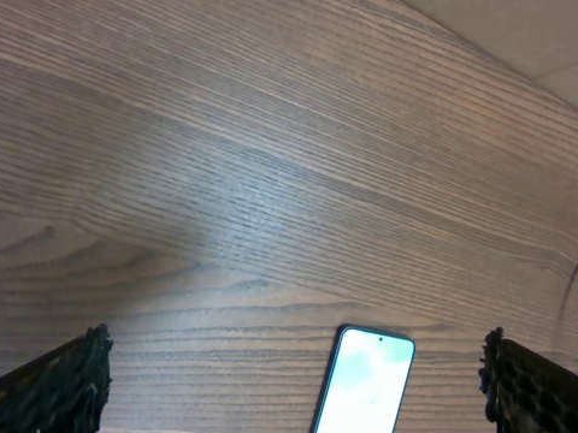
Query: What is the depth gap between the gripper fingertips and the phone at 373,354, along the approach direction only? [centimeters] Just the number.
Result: 17.1
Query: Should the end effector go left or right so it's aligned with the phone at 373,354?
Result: right
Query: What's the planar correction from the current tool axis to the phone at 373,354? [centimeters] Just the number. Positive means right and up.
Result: 6.1, -17.3
